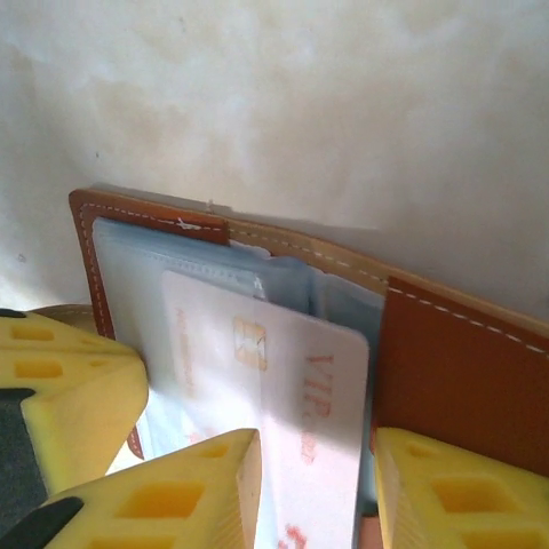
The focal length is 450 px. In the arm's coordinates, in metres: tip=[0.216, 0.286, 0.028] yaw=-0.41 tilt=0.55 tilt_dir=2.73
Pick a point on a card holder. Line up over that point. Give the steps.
Card holder: pixel (499, 379)
Spot straight below the gripper: (326, 440)
Gap right in the picture ≈ 0.030 m
Gap up in the picture ≈ 0.025 m
Picture right, in the arm's axes = (cos(yaw), sin(yaw)) = (cos(-0.41), sin(-0.41)) = (0.917, -0.399)
Picture up, in the arm's axes = (-sin(yaw), cos(yaw)) = (0.399, 0.917)
Move = gap right × picture right + gap up × picture up = 0.030 × (0.917, -0.399) + 0.025 × (0.399, 0.917) = (0.037, 0.011) m
New position = tip + move = (0.216, 0.286) + (0.037, 0.011) = (0.253, 0.297) m
Length of the move = √(0.037² + 0.011²) = 0.039 m
Already lined up (within 0.02 m)? 0.039 ≥ 0.02, so no
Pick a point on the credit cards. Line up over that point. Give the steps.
Credit cards: pixel (294, 366)
Spot straight below the gripper: (326, 440)
Gap right in the picture ≈ -0.008 m
Gap up in the picture ≈ 0.016 m
Picture right, in the arm's axes = (cos(yaw), sin(yaw)) = (cos(-0.41), sin(-0.41)) = (0.917, -0.399)
Picture up, in the arm's axes = (-sin(yaw), cos(yaw)) = (0.399, 0.917)
Move = gap right × picture right + gap up × picture up = -0.008 × (0.917, -0.399) + 0.016 × (0.399, 0.917) = (-0.001, 0.018) m
New position = tip + move = (0.216, 0.286) + (-0.001, 0.018) = (0.215, 0.304) m
Length of the move = √((-0.001)² + 0.018²) = 0.018 m
Already lined up (within 0.02 m)? 0.018 < 0.02, so yes
